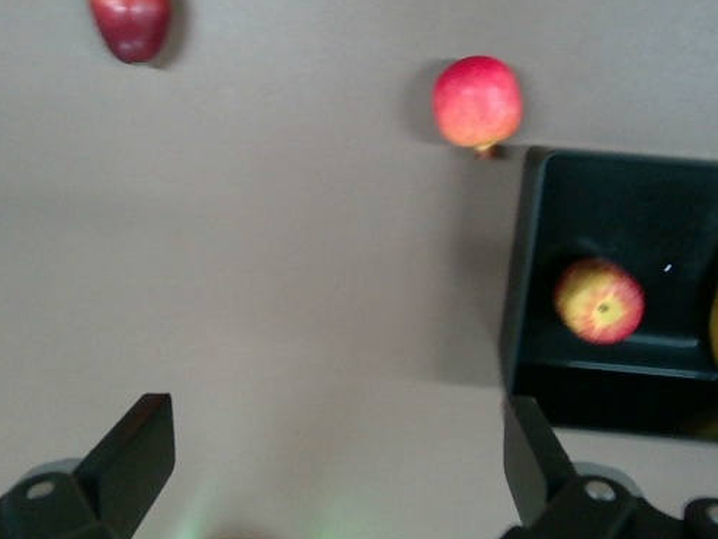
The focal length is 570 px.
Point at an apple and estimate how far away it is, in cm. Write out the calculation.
Pixel: (596, 297)
Opposite edges: (566, 267), (631, 332)
Apparent span = √((631 - 566)² + (332 - 267)²) = 92 px
True span ≈ 7.8 cm
Distance from the camera = focal length × true span / apparent span = 570 × 7.8 / 92 = 48.3 cm
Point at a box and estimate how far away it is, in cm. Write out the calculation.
Pixel: (664, 217)
Opposite edges: (663, 434), (689, 159)
Apparent span = √((689 - 663)² + (434 - 159)²) = 276 px
True span ≈ 25.1 cm
Distance from the camera = focal length × true span / apparent span = 570 × 25.1 / 276 = 51.8 cm
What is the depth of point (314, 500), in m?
0.644
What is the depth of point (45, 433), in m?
0.648
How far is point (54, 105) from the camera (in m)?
0.552
